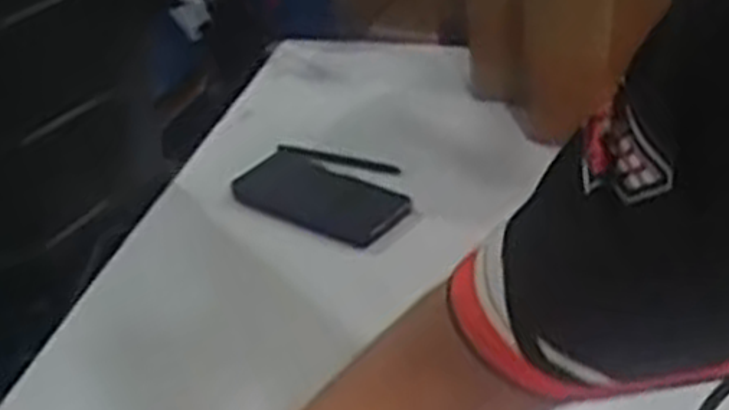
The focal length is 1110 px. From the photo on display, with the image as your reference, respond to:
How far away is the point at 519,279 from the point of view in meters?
0.429

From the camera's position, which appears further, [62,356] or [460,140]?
[460,140]

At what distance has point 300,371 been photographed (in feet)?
2.918

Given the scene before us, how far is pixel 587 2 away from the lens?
3.372 ft

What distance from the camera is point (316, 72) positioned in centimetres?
127.8

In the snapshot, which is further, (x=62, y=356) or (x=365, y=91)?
(x=365, y=91)

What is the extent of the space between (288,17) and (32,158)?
51.9cm

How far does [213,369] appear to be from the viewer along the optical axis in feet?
2.867

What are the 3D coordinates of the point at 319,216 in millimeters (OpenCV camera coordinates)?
(-42, 11, 1010)

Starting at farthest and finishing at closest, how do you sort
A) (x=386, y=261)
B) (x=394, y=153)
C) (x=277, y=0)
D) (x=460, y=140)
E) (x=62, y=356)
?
(x=277, y=0) > (x=394, y=153) > (x=460, y=140) > (x=386, y=261) > (x=62, y=356)

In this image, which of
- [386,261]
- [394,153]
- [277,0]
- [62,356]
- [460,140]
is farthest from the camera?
[277,0]

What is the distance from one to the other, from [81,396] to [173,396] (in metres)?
0.069

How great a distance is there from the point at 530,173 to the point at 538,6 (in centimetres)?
15.3

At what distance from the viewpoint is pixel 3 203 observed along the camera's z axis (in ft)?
3.087

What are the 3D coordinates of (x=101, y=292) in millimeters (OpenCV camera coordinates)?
(-220, 74, 921)

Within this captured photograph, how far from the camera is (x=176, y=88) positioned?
4.583 ft

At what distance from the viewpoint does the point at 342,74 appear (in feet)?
4.211

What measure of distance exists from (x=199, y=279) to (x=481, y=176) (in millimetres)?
275

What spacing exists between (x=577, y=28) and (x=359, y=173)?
0.793 ft

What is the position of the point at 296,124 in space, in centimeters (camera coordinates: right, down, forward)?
(-7.5, -8.8, 121.0)

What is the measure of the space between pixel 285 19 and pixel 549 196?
0.987 metres

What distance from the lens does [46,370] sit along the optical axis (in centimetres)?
83.2
